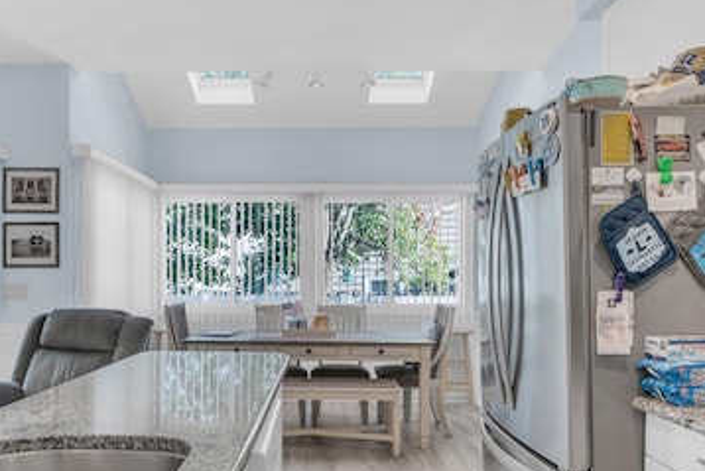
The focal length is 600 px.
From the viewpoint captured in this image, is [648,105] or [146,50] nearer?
[648,105]

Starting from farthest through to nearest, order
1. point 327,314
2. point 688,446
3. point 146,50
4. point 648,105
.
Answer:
point 327,314
point 146,50
point 648,105
point 688,446

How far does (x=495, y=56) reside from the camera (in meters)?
4.19

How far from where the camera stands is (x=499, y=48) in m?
4.07

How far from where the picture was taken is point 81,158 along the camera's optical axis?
13.3 feet

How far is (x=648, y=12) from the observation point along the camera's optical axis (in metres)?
2.46

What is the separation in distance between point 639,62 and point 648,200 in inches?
37.8

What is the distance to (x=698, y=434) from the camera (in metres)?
1.52

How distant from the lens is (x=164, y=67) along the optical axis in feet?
13.8

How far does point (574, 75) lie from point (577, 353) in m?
2.37

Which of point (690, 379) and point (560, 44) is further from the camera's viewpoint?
point (560, 44)

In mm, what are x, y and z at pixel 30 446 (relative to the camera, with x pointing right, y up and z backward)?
(-603, -394, -1069)

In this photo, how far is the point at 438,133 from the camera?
242 inches

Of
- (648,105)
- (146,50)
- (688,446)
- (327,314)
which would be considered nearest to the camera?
(688,446)

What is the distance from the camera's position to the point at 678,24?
87.9 inches

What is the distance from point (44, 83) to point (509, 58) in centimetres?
314

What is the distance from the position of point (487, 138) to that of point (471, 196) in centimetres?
57

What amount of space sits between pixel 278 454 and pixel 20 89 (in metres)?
3.36

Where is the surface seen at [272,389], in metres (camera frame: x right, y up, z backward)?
(-0.23, -0.44, -1.69)

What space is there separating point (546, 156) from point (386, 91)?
408 cm

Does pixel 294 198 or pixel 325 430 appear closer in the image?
pixel 325 430

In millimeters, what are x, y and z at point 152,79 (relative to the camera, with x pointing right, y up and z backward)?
(-1774, 1364, -5308)

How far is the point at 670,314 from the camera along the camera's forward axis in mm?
1787
